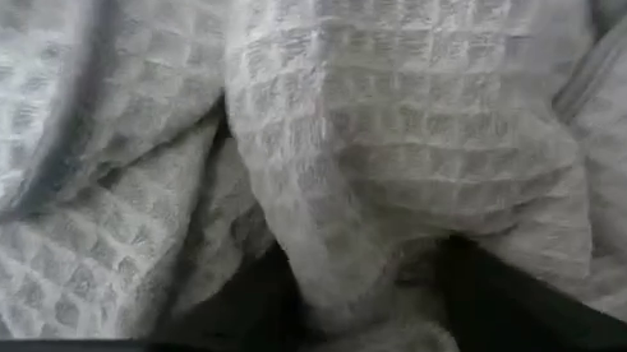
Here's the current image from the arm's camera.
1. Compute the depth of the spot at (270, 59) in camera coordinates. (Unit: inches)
3.1 in
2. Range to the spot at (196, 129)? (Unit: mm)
102 mm
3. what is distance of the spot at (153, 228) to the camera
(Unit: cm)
9.7 cm
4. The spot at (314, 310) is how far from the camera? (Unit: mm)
87 mm
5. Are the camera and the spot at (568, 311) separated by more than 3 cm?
yes
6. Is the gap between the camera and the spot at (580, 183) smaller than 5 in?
yes
